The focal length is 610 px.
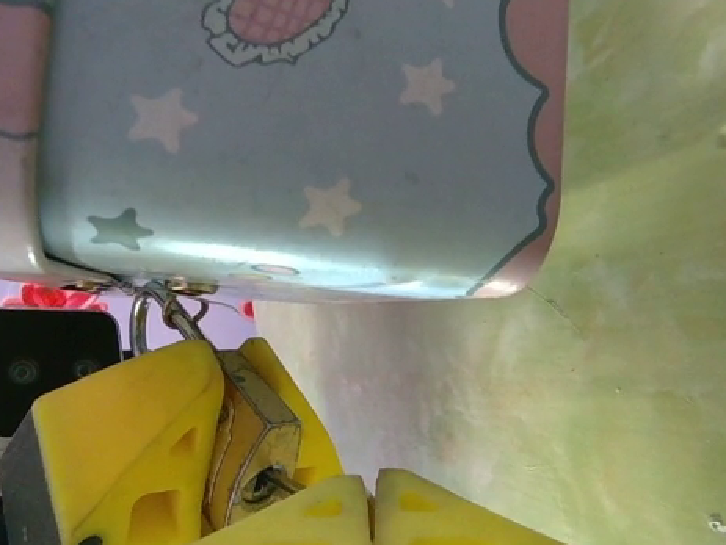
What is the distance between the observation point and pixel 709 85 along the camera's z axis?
0.265 feet

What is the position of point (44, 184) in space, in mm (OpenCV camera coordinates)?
(-35, -10, 67)

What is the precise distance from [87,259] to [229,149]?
0.080 ft

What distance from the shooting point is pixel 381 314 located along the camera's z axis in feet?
0.758

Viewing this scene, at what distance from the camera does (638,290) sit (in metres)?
0.099

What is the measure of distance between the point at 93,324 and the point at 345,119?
0.521ft

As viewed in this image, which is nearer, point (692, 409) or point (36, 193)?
point (36, 193)

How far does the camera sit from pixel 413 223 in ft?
0.250

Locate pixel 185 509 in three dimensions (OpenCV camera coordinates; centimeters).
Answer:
(-3.3, 4.4, 11.4)

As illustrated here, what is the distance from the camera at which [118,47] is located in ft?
0.217

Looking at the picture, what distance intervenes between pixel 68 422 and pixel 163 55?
7.9cm

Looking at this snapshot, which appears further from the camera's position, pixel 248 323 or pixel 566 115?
pixel 248 323

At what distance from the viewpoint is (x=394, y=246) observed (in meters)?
0.077

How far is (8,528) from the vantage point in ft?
0.430

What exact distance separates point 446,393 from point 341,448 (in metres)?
0.162

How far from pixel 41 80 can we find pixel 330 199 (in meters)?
0.034

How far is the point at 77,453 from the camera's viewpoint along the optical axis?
110 mm

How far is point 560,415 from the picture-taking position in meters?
0.125

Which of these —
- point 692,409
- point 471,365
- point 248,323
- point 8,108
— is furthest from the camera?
point 248,323

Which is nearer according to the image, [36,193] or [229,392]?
[36,193]

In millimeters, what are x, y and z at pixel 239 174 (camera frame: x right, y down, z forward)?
(-14, -11, 69)

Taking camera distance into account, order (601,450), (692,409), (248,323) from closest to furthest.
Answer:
(692,409) < (601,450) < (248,323)

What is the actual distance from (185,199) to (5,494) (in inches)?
4.20
